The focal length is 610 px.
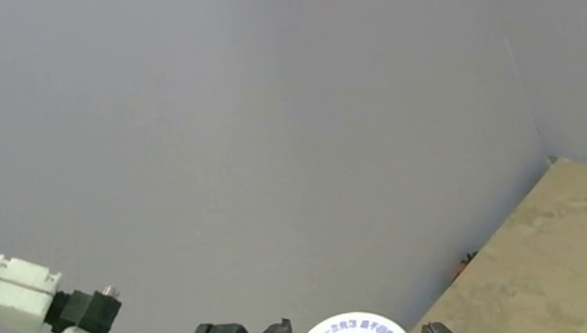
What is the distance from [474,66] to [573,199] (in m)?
0.228

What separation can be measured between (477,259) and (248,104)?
388mm

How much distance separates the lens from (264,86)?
633 mm

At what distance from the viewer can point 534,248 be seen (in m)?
0.759

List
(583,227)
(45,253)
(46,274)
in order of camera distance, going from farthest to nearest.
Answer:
1. (583,227)
2. (45,253)
3. (46,274)

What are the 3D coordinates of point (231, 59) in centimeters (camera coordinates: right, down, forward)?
(-5.9, -10.4, 61.0)

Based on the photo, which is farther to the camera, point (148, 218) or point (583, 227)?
point (583, 227)

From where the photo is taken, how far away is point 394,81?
715 millimetres

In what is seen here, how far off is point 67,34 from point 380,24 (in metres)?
0.330

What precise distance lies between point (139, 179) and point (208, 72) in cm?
12.2

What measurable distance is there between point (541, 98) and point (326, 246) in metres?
0.379

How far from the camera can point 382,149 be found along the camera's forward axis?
0.722 meters

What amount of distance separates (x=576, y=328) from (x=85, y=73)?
56.2cm

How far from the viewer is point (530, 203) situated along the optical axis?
2.713 feet

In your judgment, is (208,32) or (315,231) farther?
(315,231)

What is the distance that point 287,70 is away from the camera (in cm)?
64.3

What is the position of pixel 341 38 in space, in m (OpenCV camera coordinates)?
(0.054, -0.139, 0.669)

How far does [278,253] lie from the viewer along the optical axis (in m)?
0.677

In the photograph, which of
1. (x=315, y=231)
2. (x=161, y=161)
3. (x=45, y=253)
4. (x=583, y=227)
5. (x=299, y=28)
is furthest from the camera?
(x=583, y=227)

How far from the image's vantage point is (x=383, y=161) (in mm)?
727

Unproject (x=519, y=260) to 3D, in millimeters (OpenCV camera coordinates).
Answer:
(293, 122, 756)

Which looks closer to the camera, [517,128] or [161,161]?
[161,161]

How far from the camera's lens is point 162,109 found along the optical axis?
58.5 centimetres
